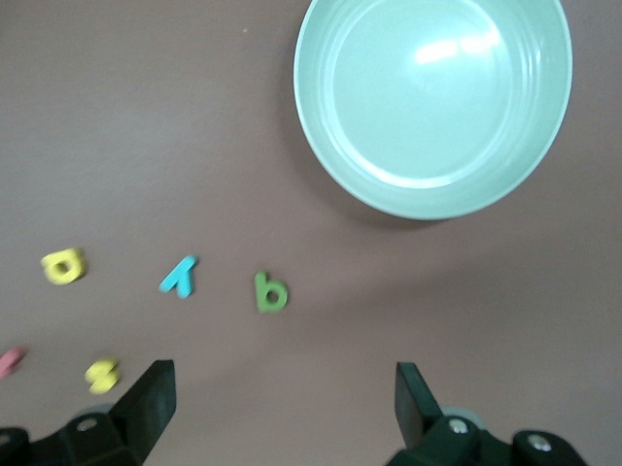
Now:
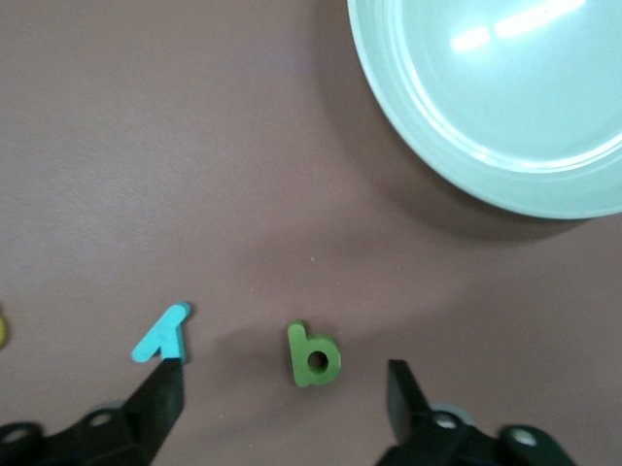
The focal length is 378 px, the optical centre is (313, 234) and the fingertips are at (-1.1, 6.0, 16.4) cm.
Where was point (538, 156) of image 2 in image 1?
[417, 176]
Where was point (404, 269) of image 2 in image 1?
[330, 244]
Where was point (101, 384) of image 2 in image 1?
[140, 304]
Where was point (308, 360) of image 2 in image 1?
[266, 296]
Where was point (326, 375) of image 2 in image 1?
[276, 306]
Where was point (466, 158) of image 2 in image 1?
[368, 176]
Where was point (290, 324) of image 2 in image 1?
[256, 273]
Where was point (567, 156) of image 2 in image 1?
[436, 178]
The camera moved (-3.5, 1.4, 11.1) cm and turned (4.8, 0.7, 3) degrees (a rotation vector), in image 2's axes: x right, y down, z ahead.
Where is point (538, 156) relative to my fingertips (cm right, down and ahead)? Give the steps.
In image 1: (417, 176)
Lens distortion: small
Corrected for the turn = (417, 176) rotated by (-4.8, -0.7, -3) degrees = (409, 203)
Disparity in x = 409 - 538 = -129 px
Pixels from centre = 409 - 313 = 96 px
Depth = (focal length · move right - pixels from centre · move ahead) / disparity = (378 · (-3.5) - 96 · 11.1) / (-129) = (-1323 - 1065.6) / (-129) = -2388.6 / (-129) = 18.5 cm
Right of the camera ≈ 11.2 cm
Down from the camera ≈ -3.9 cm
From the fingertips = (right, down, depth) - fingertips = (11.2, -3.9, 18.5) - (-1.1, 6.0, 16.4) = (12.3, -9.9, 2.1) cm
Between the fingers? no
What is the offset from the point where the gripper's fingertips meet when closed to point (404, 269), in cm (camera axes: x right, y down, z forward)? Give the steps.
In image 1: (330, 244)
Lens distortion: small
Corrected for the turn = (330, 244) rotated by (-4.8, -0.7, -3) degrees = (327, 275)
Disparity in x = 327 - 404 = -77 px
Pixels from centre = 327 - 313 = 14 px
Depth = (focal length · move right - pixels from centre · move ahead) / disparity = (378 · (-3.5) - 14 · 11.1) / (-77) = (-1323 - 155.4) / (-77) = -1478.4 / (-77) = 19.2 cm
Right of the camera = (x - centre x) · depth / focal length = (404 - 313) · 19.2 / 378 = 4.6 cm
Down from the camera = (y - centre y) · depth / focal length = (269 - 234) · 19.2 / 378 = 1.8 cm
From the fingertips = (right, down, depth) - fingertips = (4.6, 1.8, 19.2) - (-1.1, 6.0, 16.4) = (5.7, -4.2, 2.8) cm
Between the fingers? no
